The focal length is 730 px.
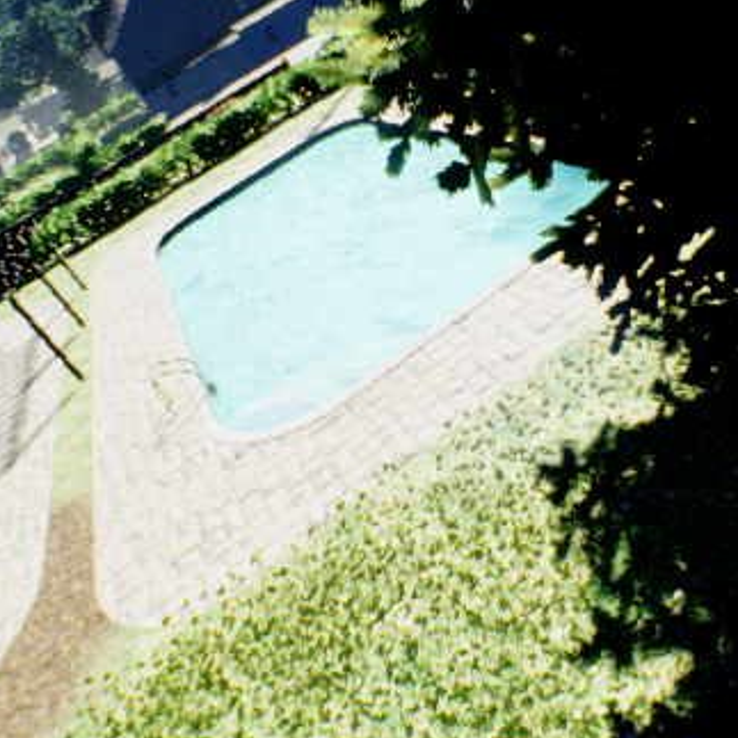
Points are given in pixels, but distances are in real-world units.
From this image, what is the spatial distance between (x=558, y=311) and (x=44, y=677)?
9.22m

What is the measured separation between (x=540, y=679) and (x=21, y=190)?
83896 mm

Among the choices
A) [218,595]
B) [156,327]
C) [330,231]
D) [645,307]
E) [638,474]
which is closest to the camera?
[645,307]

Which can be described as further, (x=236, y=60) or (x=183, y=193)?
(x=236, y=60)

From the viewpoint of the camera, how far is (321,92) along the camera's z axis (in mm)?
37301

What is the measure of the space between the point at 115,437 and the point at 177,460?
115 inches

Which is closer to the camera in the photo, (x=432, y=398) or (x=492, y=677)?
(x=492, y=677)

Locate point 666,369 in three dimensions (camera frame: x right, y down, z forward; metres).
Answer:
(3.90, -0.03, 9.40)

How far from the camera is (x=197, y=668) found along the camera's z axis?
388 inches

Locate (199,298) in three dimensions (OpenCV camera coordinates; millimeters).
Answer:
(-6867, -3057, 30465)

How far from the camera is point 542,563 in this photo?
27.0ft

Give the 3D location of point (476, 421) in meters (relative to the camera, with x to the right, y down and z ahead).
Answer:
(1.57, 0.71, 10.63)

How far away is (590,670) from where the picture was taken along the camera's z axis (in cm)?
702

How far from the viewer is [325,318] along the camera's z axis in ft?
71.4

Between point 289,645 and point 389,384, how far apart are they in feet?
15.1

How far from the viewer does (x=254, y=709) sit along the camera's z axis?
8814 mm

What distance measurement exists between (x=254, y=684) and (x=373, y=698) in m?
1.75

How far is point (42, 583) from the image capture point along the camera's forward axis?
1342 cm

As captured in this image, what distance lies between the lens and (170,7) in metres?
65.3

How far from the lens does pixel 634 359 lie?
9.85 m

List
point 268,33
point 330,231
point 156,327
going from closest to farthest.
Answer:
point 156,327 < point 330,231 < point 268,33

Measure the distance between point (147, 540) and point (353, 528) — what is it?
4225 millimetres

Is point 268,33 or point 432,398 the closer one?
point 432,398
